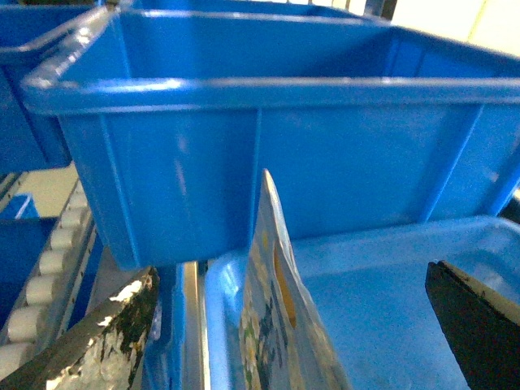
> What vertical jog, in the gripper's own frame, puts the fingertips in line with the flowered bag?
[A] up by 0.058 m
[B] down by 0.058 m
B
> How far forward along the approach axis does the flowered bag sit relative to the gripper's fingertips?
[A] 0.014 m
[B] 0.027 m
A
